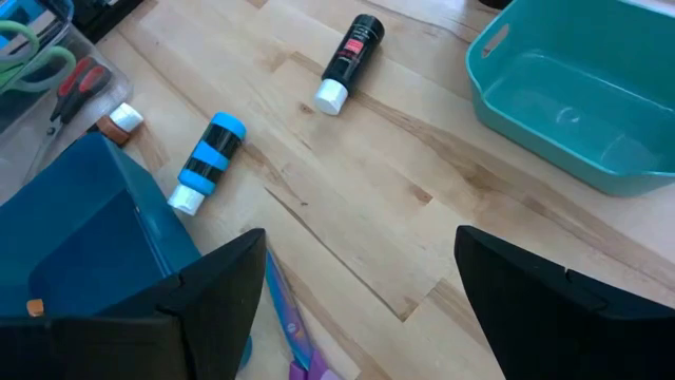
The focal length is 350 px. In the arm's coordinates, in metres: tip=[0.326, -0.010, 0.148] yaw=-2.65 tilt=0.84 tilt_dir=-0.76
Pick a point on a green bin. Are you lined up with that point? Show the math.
Green bin: pixel (575, 106)
Where the gripper would land, going straight down: (423, 299)
Gap right in the picture ≈ 0.131 m
Gap up in the picture ≈ 0.140 m
Picture right, in the arm's axes = (cos(yaw), sin(yaw)) = (cos(-2.65), sin(-2.65)) = (-0.882, -0.472)
Picture up, in the arm's axes = (-sin(yaw), cos(yaw)) = (0.472, -0.882)
Move = gap right × picture right + gap up × picture up = 0.131 × (-0.882, -0.472) + 0.140 × (0.472, -0.882) = (-0.049, -0.185) m
Target = tip + move = (0.326, -0.010) + (-0.049, -0.185) = (0.277, -0.195) m
Length of the move = √((-0.049)² + (-0.185)²) = 0.191 m
Lined up (within 0.02 m)? 0.191 ≥ 0.02, so no
